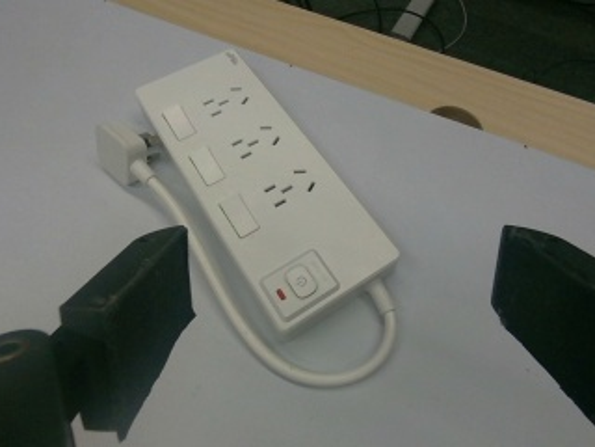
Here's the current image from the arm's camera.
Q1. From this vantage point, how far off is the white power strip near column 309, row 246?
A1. 242 millimeters

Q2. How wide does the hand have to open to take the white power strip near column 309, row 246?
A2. 84 millimeters

